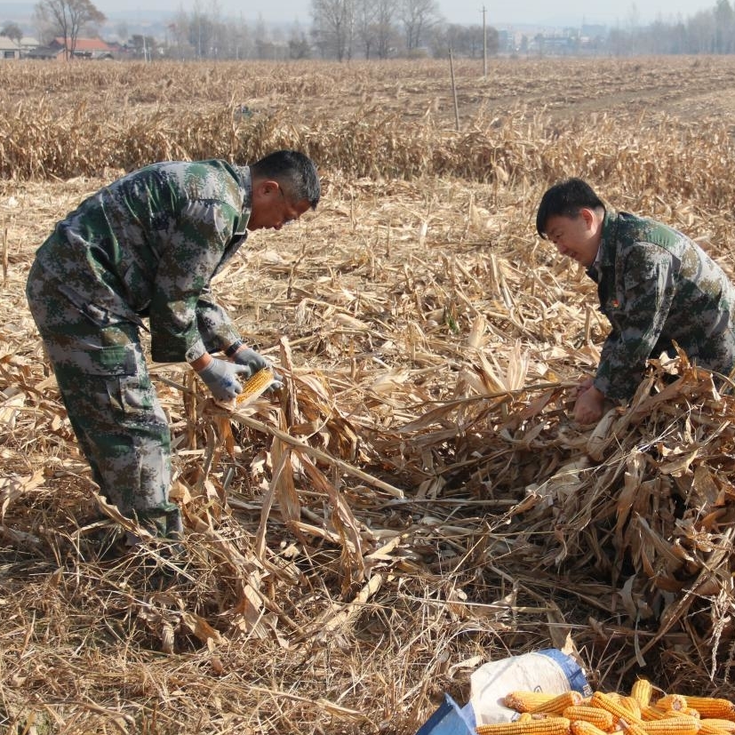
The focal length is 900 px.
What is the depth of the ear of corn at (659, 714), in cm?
261.1
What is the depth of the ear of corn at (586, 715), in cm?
253.9
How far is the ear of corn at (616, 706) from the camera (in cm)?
259.2
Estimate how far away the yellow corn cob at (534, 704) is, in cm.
265.2
